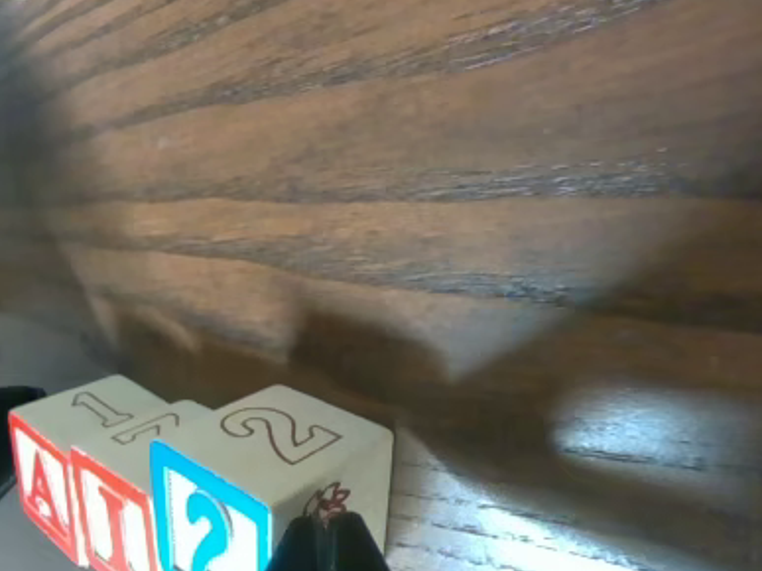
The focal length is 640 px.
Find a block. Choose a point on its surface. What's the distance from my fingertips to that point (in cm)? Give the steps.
Where the fingertips would meet: at (315, 564), depth ≈ 9.5 cm
Block: at (276, 459), depth ≈ 10.1 cm
Ahead = object depth - fingertip depth = 10.1 - 9.5 = 0.6 cm
Right of the fingertips ≈ -0.6 cm
Down from the fingertips ≈ -1.4 cm
Total distance = √(ahead² + right² + down²) = √(0.6² + (-0.6)² + (-1.4)²) = 1.6 cm
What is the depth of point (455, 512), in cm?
10.6
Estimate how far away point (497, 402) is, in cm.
9.5
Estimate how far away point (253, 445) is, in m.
0.105
